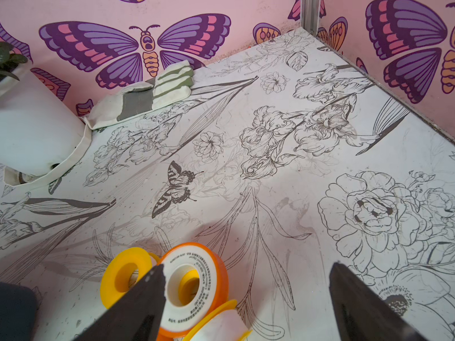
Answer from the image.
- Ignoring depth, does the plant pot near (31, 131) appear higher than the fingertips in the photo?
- Yes.
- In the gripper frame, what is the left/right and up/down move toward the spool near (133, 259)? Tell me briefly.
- Shift 0.131 m to the left and 0.098 m down.
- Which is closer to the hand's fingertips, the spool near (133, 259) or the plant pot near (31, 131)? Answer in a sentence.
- Looking at the spool near (133, 259) and the plant pot near (31, 131), the one closer to the robot's fingers is the spool.
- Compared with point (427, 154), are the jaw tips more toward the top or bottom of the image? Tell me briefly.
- The jaw tips are closer to the bottom edge than point (427, 154).
